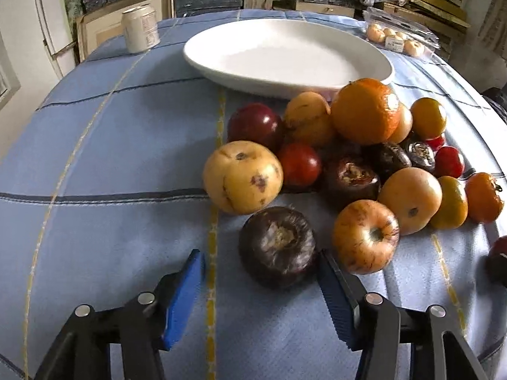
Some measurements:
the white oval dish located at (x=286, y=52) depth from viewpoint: 11.0 in.
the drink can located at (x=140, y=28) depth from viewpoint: 10.9 in.
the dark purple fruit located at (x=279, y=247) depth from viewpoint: 4.3 in.
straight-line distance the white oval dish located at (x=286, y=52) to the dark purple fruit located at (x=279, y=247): 11.2 in.
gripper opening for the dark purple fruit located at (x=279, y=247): 1.5 in.
